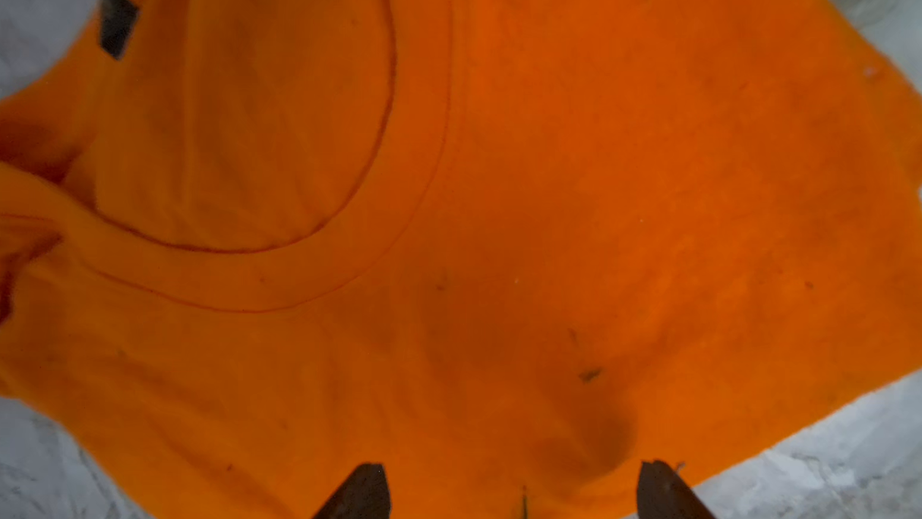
To center the orange folded t-shirt at x=540, y=164 on the tool axis, the gripper moves 0.01 meters right and 0.06 meters up.
The gripper's remaining advance to be level with the orange folded t-shirt at x=540, y=164 is 0.03 meters.
